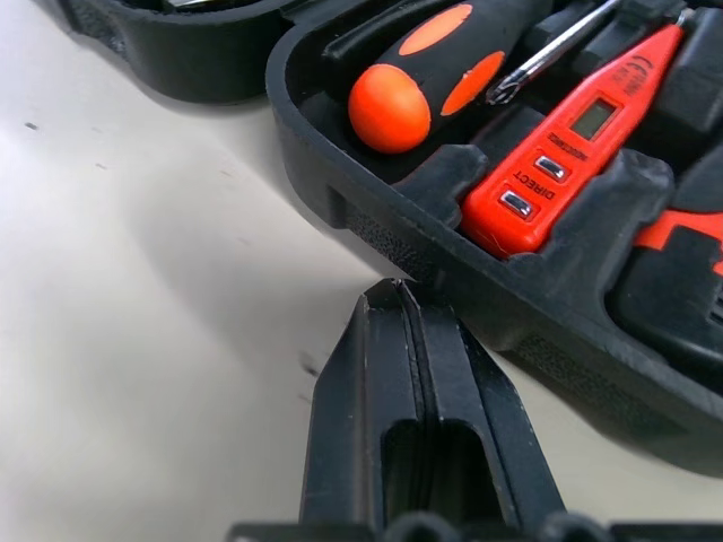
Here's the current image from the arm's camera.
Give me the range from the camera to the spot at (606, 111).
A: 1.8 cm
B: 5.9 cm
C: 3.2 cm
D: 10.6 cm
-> D: 10.6 cm
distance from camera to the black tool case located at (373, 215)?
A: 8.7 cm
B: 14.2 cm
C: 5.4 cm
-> A: 8.7 cm
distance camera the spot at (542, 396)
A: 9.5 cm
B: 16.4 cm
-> A: 9.5 cm
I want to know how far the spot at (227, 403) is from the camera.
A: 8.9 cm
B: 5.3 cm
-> A: 8.9 cm
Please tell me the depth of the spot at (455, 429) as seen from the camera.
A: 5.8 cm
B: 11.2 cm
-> A: 5.8 cm
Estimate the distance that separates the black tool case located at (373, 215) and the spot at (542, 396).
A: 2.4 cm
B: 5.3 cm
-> B: 5.3 cm
